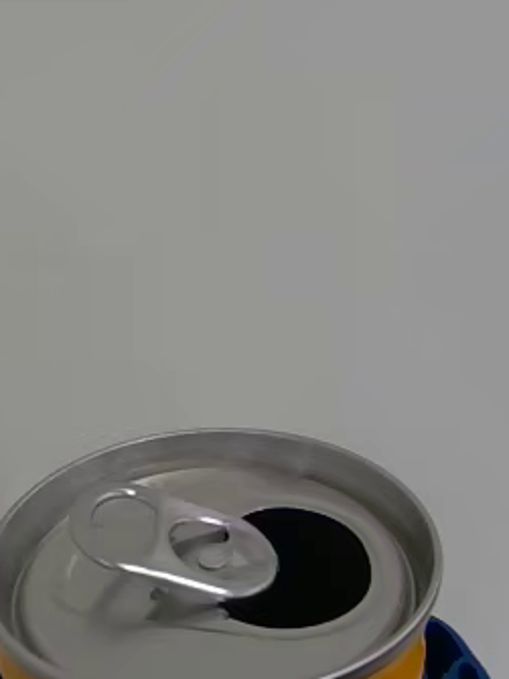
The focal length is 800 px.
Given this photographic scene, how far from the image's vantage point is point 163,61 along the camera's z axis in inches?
7.71

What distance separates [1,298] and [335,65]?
0.396 ft

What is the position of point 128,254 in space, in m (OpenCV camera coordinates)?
(-0.032, -0.022, 0.204)

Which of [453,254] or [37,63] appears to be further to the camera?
[453,254]

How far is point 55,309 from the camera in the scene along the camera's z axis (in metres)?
0.194

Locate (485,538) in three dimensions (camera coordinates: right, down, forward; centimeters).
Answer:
(11.6, 10.0, 39.9)

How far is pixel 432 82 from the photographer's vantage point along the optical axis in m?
0.269

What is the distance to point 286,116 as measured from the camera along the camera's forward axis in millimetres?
229

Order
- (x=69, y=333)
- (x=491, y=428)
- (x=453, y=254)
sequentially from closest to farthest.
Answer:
1. (x=69, y=333)
2. (x=453, y=254)
3. (x=491, y=428)

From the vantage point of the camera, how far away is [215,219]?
22.1 cm

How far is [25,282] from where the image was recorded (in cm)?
18.6

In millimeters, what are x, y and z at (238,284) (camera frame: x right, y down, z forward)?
(-5, -16, 234)

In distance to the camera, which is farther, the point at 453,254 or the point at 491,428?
the point at 491,428

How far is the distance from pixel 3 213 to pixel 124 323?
0.149 feet

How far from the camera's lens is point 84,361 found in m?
0.204

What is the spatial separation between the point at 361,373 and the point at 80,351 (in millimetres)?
120

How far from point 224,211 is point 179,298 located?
0.027 meters

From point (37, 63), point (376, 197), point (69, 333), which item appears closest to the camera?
point (37, 63)

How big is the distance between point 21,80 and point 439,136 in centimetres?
15.7

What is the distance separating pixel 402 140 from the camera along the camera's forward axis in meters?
0.267

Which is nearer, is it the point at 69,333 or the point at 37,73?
the point at 37,73

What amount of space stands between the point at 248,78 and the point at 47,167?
6.4cm

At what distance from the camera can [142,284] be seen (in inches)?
8.26
